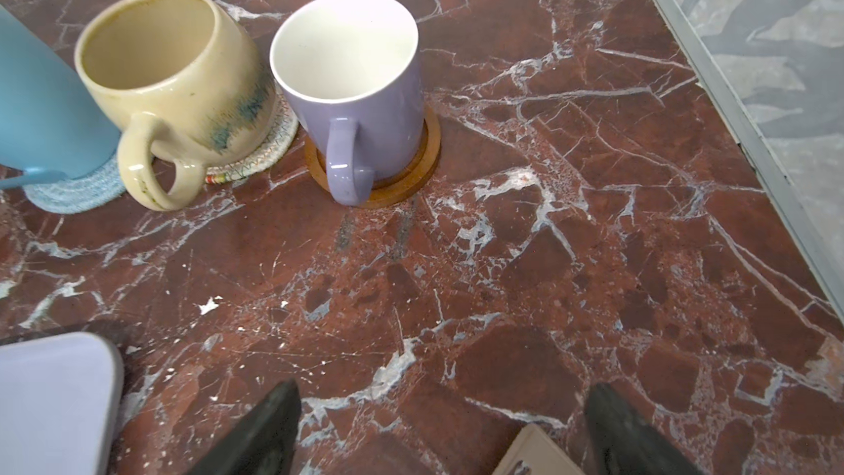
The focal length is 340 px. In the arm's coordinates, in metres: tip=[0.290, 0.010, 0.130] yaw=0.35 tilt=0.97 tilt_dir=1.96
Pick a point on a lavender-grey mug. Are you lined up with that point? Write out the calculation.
Lavender-grey mug: at (344, 44)
Going straight down, the gripper lands at: (446, 401)
Offset right in the picture ≈ -0.066 m
Offset up in the picture ≈ 0.204 m
Picture right, in the arm's axes = (cos(yaw), sin(yaw)) = (cos(0.35), sin(0.35)) = (0.939, 0.343)
Picture up, in the arm's axes = (-sin(yaw), cos(yaw)) = (-0.343, 0.939)
Move = offset right × picture right + offset up × picture up = -0.066 × (0.939, 0.343) + 0.204 × (-0.343, 0.939) = (-0.132, 0.169) m
Goal = tip + move = (0.290, 0.010) + (-0.132, 0.169) = (0.158, 0.179) m
Distance to move = √((-0.132)² + 0.169²) = 0.214 m
Lined up (within 0.02 m)? 0.214 ≥ 0.02, so no
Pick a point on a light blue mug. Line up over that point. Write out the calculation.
Light blue mug: at (37, 125)
Going straight down, the gripper lands at: (446, 401)
Offset right in the picture ≈ -0.270 m
Offset up in the picture ≈ 0.153 m
Picture right, in the arm's axes = (cos(yaw), sin(yaw)) = (cos(0.35), sin(0.35)) = (0.939, 0.343)
Picture up, in the arm's axes = (-sin(yaw), cos(yaw)) = (-0.343, 0.939)
Move = offset right × picture right + offset up × picture up = -0.270 × (0.939, 0.343) + 0.153 × (-0.343, 0.939) = (-0.306, 0.051) m
Goal = tip + move = (0.290, 0.010) + (-0.306, 0.051) = (-0.016, 0.061) m
Distance to move = √((-0.306)² + 0.051²) = 0.310 m
Already lined up (within 0.02 m)? 0.310 ≥ 0.02, so no
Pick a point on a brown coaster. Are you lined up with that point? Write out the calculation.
Brown coaster: at (391, 190)
Going straight down, the gripper lands at: (446, 401)
Offset right in the picture ≈ -0.038 m
Offset up in the picture ≈ 0.128 m
Picture right, in the arm's axes = (cos(yaw), sin(yaw)) = (cos(0.35), sin(0.35)) = (0.939, 0.343)
Picture up, in the arm's axes = (-sin(yaw), cos(yaw)) = (-0.343, 0.939)
Move = offset right × picture right + offset up × picture up = -0.038 × (0.939, 0.343) + 0.128 × (-0.343, 0.939) = (-0.080, 0.107) m
Goal = tip + move = (0.290, 0.010) + (-0.080, 0.107) = (0.210, 0.117) m
Distance to move = √((-0.080)² + 0.107²) = 0.134 m
Lined up (within 0.02 m)? 0.134 ≥ 0.02, so no
